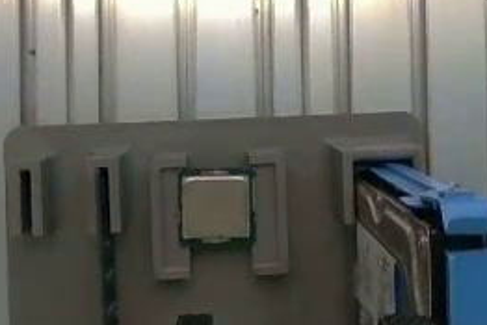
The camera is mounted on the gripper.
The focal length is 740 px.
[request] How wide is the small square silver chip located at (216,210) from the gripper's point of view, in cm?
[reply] 3
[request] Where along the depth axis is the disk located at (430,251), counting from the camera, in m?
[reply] 0.22
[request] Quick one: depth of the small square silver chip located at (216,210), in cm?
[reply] 35
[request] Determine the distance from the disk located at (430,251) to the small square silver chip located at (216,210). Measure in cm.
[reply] 15
